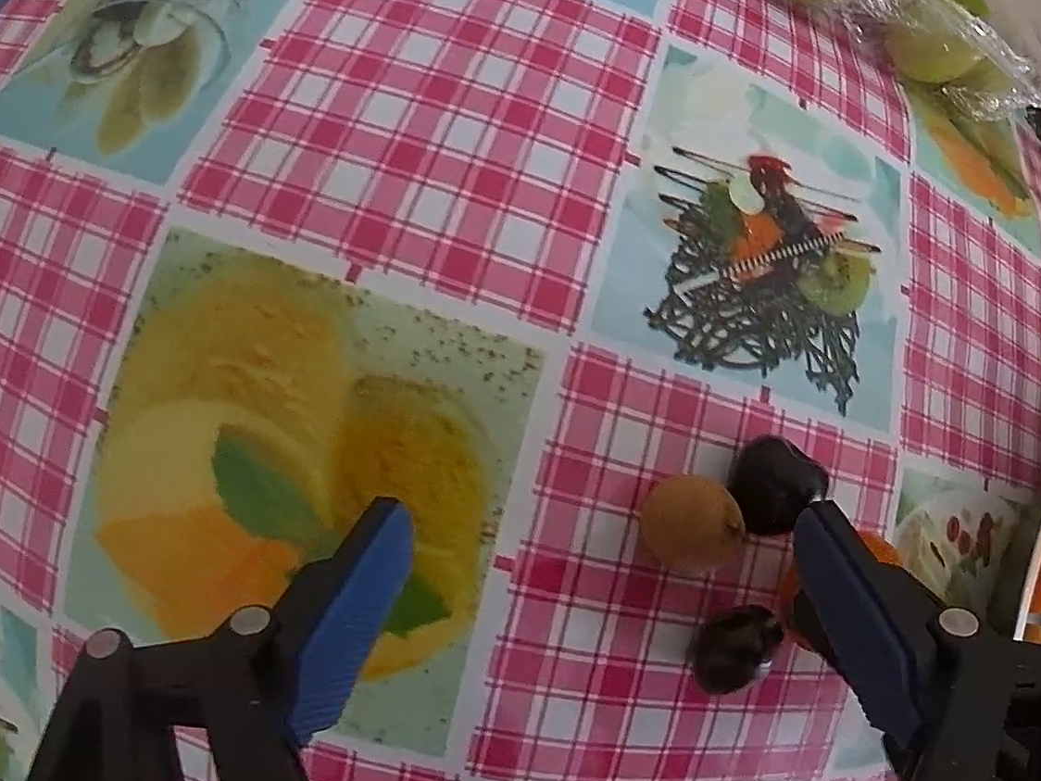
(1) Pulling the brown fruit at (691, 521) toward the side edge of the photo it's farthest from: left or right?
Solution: Left.
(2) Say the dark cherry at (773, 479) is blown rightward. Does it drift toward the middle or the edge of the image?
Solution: The edge.
